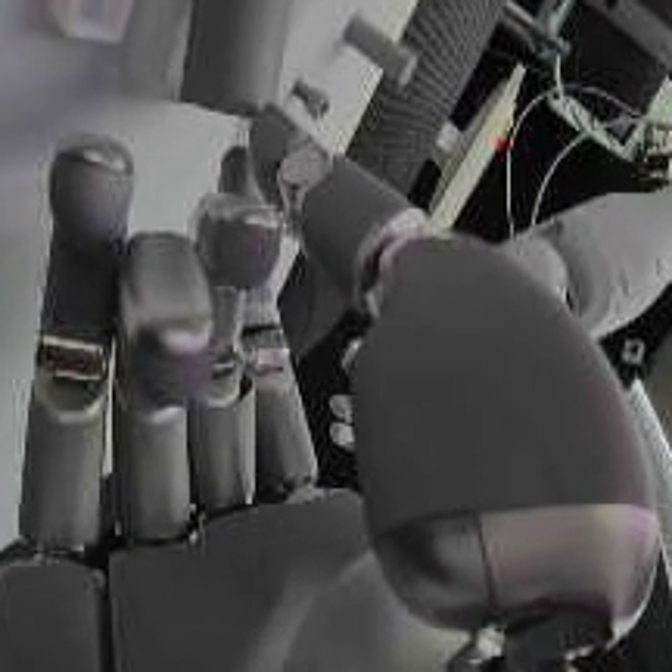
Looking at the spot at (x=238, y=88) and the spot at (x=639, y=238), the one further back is the spot at (x=639, y=238).
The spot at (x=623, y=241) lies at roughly 14 in from the camera.
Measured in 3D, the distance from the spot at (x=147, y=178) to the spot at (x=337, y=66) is 5 in.
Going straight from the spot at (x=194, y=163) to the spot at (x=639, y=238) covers 17 in.
